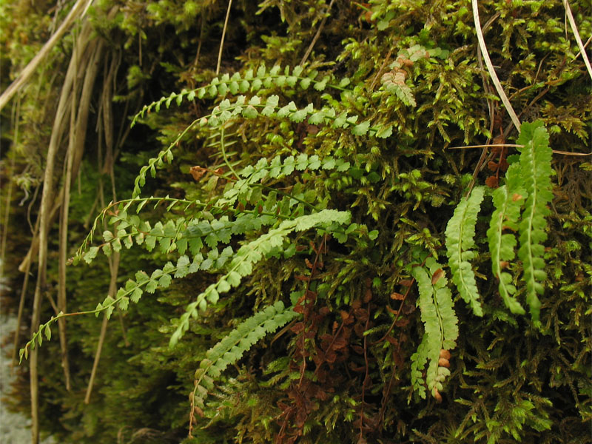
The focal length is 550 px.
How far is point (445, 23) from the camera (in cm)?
20.9
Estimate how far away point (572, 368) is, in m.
0.18
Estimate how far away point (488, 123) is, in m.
0.20
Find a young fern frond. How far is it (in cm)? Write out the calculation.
Pixel: (268, 112)
Edge pixels: (141, 168), (390, 126)
Apparent span = sqrt((390 - 141)^2 + (168 - 126)^2) = 253 px
Actual span ≈ 9.2 cm
Depth = focal length * actual span / apparent span = 550 * 9.2 / 253 = 20.0 cm
